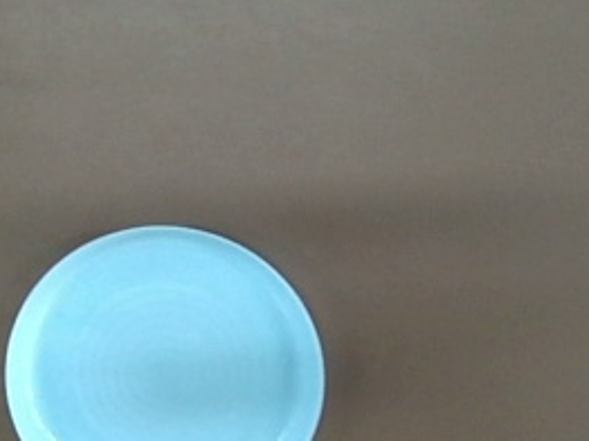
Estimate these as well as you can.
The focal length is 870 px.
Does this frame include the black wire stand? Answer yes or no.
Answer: No.
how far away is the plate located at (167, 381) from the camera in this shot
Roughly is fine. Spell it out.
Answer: Fifty-one centimetres.
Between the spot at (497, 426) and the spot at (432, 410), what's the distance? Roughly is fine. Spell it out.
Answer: Four centimetres.
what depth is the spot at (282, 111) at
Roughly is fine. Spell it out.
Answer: Forty-nine centimetres.
